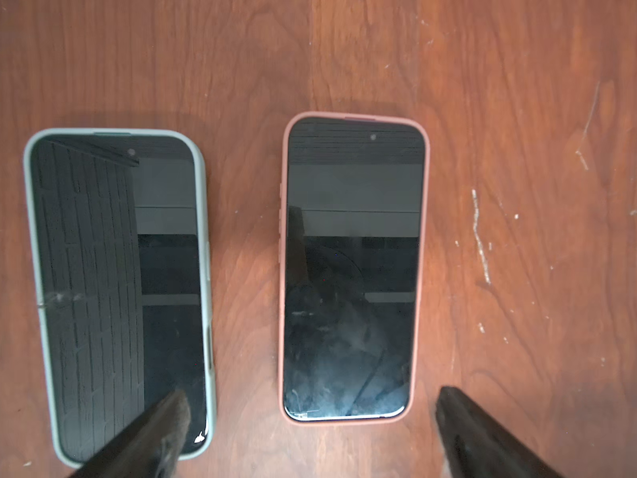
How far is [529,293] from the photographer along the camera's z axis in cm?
16.6

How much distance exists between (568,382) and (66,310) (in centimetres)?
29.3

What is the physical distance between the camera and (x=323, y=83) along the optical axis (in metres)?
0.145

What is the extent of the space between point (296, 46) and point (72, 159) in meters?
0.120

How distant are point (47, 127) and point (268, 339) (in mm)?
147

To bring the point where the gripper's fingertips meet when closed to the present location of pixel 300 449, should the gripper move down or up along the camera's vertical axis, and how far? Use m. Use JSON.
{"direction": "down", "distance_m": 0.062}

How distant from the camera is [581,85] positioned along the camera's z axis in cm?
16.3

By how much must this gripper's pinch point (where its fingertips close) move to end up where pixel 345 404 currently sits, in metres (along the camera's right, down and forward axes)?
(0.016, 0.036, 0.056)

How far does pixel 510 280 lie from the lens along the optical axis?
0.164 meters

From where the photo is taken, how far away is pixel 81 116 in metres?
0.130

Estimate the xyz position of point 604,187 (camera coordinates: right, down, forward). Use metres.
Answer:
(0.178, -0.030, 0.169)

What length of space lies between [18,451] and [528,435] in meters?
0.293

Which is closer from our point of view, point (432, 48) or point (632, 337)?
point (432, 48)

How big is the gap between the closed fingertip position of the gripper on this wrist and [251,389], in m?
0.070

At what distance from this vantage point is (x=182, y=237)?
13.0cm

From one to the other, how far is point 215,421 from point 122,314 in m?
0.072

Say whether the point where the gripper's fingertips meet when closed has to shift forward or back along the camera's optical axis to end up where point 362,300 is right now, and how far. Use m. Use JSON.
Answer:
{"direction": "forward", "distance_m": 0.054}

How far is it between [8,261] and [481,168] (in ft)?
0.834

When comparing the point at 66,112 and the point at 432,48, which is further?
the point at 432,48

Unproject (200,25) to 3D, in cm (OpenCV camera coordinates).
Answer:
(-5.9, -10.0, 13.5)

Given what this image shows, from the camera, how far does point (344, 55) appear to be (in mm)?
145

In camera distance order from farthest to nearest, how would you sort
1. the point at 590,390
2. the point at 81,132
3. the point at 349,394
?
the point at 590,390 → the point at 349,394 → the point at 81,132

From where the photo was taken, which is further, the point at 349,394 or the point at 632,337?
the point at 632,337

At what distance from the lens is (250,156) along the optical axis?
14.1 cm

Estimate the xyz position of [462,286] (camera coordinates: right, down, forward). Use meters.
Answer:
(0.086, 0.027, 0.161)

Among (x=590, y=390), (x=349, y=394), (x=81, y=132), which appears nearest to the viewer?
(x=81, y=132)

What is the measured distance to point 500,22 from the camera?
155 millimetres
